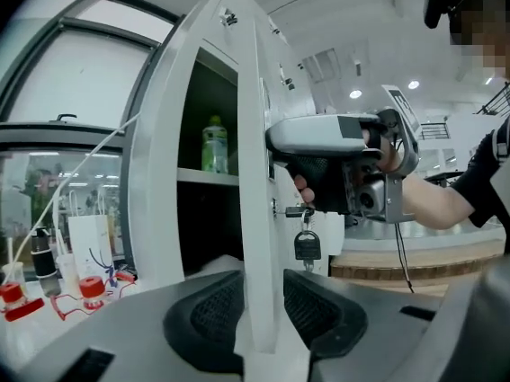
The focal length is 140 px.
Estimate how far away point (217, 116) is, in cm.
33.8
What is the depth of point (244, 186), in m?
0.102
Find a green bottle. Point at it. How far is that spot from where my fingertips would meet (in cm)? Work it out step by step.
Where the fingertips would meet: at (275, 268), depth ≈ 11.0 cm
Green bottle: at (214, 145), depth ≈ 33.2 cm
Forward = object depth - fingertip depth = 33.2 - 11.0 = 22.2 cm
Right of the fingertips ≈ -14.6 cm
Down from the fingertips ≈ -21.5 cm
Total distance = √(forward² + right² + down²) = √(22.2² + (-14.6)² + (-21.5)²) = 34.2 cm
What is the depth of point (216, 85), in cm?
23.6
